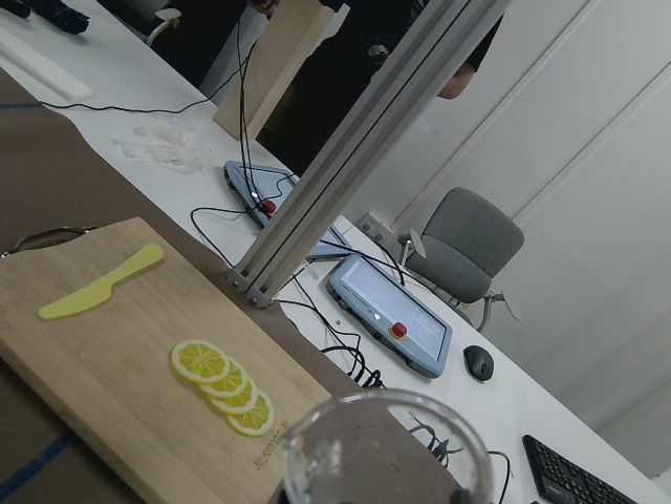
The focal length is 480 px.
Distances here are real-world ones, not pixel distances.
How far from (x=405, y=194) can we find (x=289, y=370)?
6.679 feet

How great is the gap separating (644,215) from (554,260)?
431 mm

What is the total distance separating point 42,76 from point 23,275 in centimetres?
65.2

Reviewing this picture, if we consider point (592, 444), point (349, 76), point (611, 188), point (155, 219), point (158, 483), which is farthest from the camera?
point (611, 188)

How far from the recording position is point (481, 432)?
3.129ft

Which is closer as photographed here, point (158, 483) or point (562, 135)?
point (158, 483)

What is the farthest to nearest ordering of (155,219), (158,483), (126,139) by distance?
1. (126,139)
2. (155,219)
3. (158,483)

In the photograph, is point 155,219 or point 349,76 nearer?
point 155,219

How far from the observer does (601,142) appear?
84.71 inches

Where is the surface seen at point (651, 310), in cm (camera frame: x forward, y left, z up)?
(230.3, -150.0, -28.5)

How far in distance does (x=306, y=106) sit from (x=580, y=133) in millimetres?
1353

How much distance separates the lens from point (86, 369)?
16.36 inches

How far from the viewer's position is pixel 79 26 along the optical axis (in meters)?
1.13

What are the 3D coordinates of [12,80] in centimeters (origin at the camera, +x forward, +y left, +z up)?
(68.2, 45.9, 24.0)

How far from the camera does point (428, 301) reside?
4.053 feet

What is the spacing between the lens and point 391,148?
20.60 inches

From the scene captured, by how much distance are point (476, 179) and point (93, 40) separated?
1.76 metres

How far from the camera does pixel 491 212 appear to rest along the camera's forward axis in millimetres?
2046

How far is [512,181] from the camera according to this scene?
7.644ft

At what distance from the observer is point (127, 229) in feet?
1.89

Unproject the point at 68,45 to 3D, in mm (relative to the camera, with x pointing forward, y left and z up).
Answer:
(1091, 606, 462)

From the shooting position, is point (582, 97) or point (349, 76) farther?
point (582, 97)

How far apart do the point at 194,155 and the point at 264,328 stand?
54.9cm
